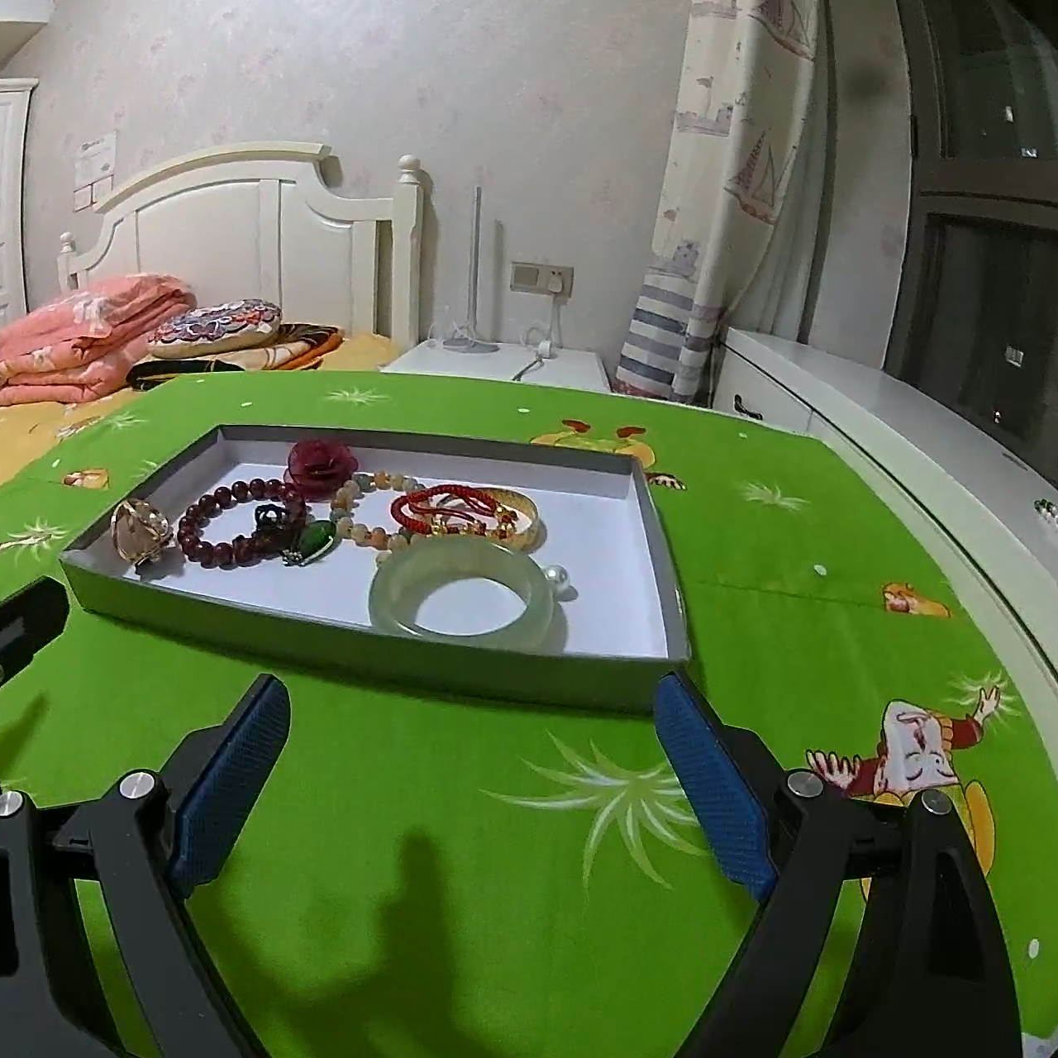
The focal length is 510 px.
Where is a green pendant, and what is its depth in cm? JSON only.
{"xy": [316, 539], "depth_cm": 25.9}
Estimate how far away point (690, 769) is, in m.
0.091
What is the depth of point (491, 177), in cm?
114.9
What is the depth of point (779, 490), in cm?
35.6
